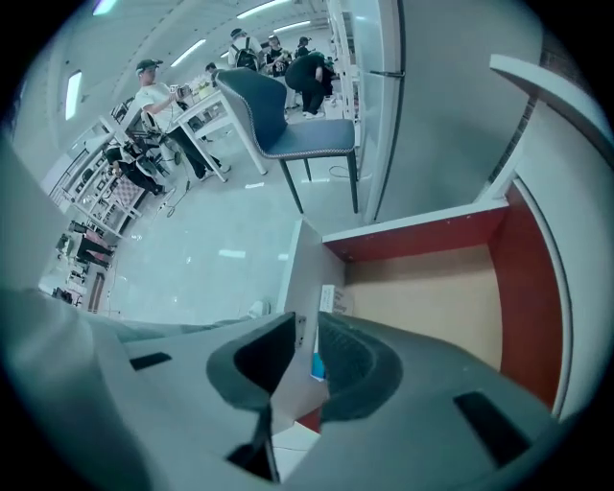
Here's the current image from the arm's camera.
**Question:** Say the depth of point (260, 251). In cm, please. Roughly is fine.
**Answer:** Approx. 85 cm.

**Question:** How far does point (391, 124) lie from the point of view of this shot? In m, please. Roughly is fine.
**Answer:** Approx. 0.30 m.

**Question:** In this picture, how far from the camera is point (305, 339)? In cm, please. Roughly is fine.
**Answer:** Approx. 17 cm.

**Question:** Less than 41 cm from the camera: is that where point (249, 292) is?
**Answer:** No.

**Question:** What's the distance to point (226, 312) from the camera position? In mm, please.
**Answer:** Approx. 740 mm.

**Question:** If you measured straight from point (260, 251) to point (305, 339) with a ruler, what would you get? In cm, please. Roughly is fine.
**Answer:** Approx. 74 cm.

